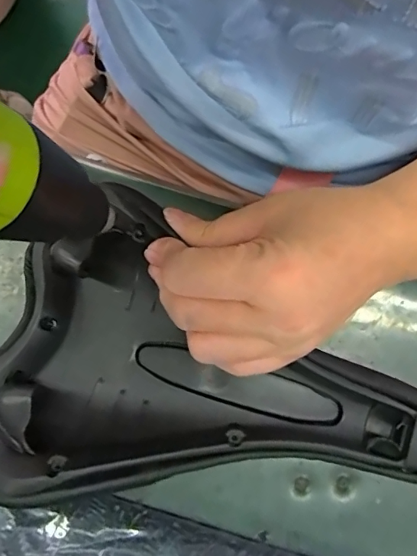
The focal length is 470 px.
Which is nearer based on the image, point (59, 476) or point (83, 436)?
point (59, 476)

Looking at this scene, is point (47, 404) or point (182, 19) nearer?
point (182, 19)

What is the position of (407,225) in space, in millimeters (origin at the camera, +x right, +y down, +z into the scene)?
(93, -25, 215)

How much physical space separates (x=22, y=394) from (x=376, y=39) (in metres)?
0.225

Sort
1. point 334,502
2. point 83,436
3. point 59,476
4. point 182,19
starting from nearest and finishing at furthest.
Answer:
point 182,19 < point 59,476 < point 83,436 < point 334,502

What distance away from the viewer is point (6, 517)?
0.892 feet

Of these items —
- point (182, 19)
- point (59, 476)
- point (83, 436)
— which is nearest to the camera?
point (182, 19)

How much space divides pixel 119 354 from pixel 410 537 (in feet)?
0.646

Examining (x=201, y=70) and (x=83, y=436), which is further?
(x=83, y=436)

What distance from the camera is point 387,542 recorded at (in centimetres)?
27.0

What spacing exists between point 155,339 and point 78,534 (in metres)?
0.115

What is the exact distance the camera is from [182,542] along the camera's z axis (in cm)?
26.9

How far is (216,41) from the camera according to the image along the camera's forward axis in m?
0.200

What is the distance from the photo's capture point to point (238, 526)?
0.279 meters

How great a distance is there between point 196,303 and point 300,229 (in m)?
0.055

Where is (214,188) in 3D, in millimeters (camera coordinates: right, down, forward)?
(5, -66, 345)

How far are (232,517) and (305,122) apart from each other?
228mm

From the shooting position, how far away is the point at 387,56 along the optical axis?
0.580 ft

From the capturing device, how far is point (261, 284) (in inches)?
7.39

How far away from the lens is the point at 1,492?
0.226 metres

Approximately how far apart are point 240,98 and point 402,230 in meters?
0.102

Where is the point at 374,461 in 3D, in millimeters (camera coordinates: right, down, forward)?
(87, 95, 246)

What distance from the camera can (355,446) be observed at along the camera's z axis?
0.817 feet
